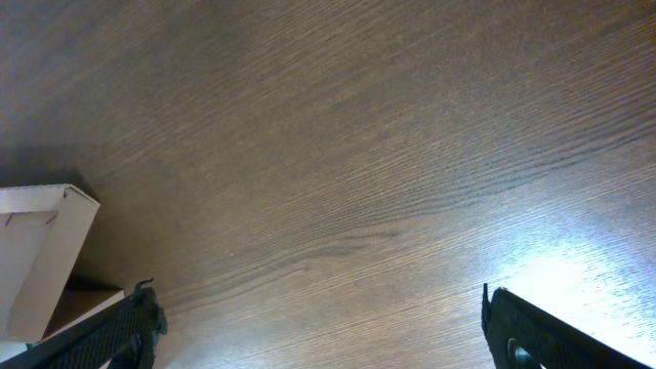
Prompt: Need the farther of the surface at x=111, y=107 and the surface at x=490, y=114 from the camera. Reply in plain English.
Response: the surface at x=111, y=107

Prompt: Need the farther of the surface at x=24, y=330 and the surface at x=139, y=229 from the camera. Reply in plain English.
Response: the surface at x=139, y=229

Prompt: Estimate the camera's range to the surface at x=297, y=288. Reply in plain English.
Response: Its depth is about 34.3 centimetres.

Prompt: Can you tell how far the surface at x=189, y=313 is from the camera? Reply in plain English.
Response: Roughly 37.3 centimetres.

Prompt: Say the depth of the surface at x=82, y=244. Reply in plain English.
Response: Roughly 38.2 centimetres from the viewpoint.

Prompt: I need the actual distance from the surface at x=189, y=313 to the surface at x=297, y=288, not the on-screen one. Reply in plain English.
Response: ~13.4 centimetres

